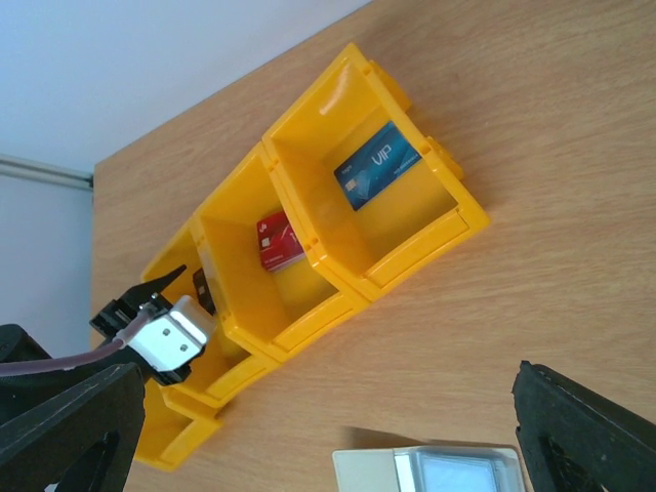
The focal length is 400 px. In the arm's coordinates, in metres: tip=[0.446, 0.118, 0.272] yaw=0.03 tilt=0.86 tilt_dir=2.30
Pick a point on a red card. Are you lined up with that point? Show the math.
Red card: pixel (279, 242)
Where the gripper would land if lowered straight down: (534, 336)
Gap right in the image ≈ -0.242 m
Gap up in the image ≈ 0.091 m
Image right, in the arm's axes = (cos(yaw), sin(yaw)) = (cos(0.03), sin(0.03)) = (1.000, 0.030)
Image up, in the arm's axes = (-sin(yaw), cos(yaw)) = (-0.030, 1.000)
Move = gap right × image right + gap up × image up = -0.242 × (1.000, 0.030) + 0.091 × (-0.030, 1.000) = (-0.245, 0.084) m
New position = tip + move = (0.446, 0.118) + (-0.245, 0.084) = (0.201, 0.202) m
Length of the move = √((-0.245)² + 0.084²) = 0.259 m
Lined up (within 0.02 m)? 0.259 ≥ 0.02, so no
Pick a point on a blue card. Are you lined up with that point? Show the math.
Blue card: pixel (377, 165)
Where the gripper would land if lowered straight down: (534, 336)
Gap right in the image ≈ -0.125 m
Gap up in the image ≈ 0.157 m
Image right, in the arm's axes = (cos(yaw), sin(yaw)) = (cos(0.03), sin(0.03)) = (1.000, 0.030)
Image up, in the arm's axes = (-sin(yaw), cos(yaw)) = (-0.030, 1.000)
Move = gap right × image right + gap up × image up = -0.125 × (1.000, 0.030) + 0.157 × (-0.030, 1.000) = (-0.130, 0.153) m
New position = tip + move = (0.446, 0.118) + (-0.130, 0.153) = (0.316, 0.271) m
Length of the move = √((-0.130)² + 0.153²) = 0.201 m
Lined up (within 0.02 m)? 0.201 ≥ 0.02, so no
